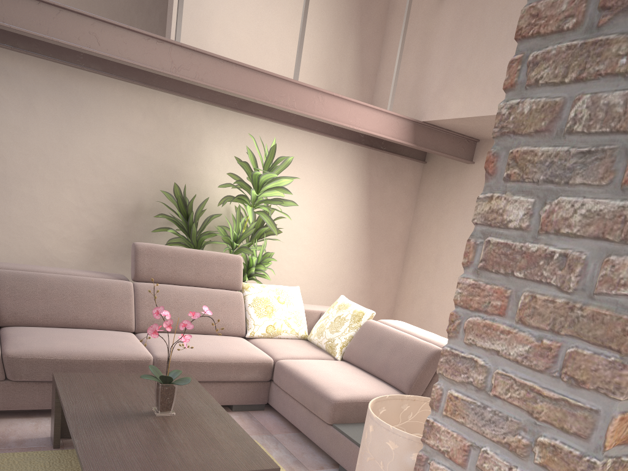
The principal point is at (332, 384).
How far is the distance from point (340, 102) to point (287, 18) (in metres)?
1.06

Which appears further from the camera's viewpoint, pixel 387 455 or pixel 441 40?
pixel 441 40

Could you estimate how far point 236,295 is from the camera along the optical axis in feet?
13.4

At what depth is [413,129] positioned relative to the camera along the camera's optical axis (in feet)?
15.5

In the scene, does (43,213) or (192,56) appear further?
(43,213)

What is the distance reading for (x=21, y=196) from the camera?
4.06 meters

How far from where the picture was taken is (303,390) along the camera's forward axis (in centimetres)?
334

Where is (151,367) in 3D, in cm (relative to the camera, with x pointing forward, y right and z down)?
(248, -81, -8)

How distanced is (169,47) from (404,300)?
10.7 ft

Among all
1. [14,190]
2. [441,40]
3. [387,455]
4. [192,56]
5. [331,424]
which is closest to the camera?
[387,455]

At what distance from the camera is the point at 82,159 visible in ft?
13.7

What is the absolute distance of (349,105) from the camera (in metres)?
4.35

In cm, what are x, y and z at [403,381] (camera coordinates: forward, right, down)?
(338, 43, -2)

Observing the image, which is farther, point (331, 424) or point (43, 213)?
point (43, 213)

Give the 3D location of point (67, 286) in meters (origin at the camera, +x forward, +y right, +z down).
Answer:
(3.47, -1.66, -0.61)

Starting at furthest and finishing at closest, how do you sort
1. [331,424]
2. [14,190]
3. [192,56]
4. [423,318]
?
[423,318] > [14,190] > [192,56] > [331,424]

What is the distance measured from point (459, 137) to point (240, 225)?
88.4 inches

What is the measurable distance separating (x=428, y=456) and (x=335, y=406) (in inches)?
74.8

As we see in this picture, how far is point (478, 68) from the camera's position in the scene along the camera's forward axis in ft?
13.6

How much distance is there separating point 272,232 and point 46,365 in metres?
2.37

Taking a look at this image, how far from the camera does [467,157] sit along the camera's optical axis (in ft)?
16.7

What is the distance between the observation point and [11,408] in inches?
117

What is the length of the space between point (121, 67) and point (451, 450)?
426 centimetres
